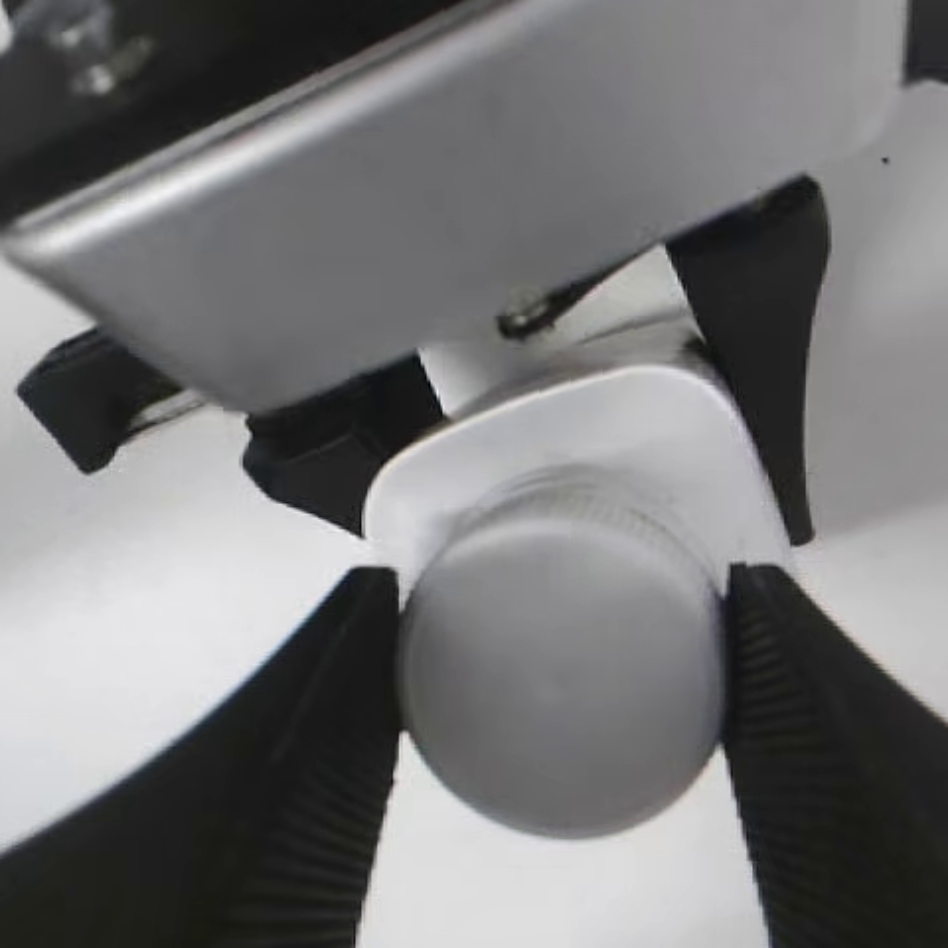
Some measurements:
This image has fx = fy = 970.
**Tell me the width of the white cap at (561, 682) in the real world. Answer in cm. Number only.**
3.4

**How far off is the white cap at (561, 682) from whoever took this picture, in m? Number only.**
0.100

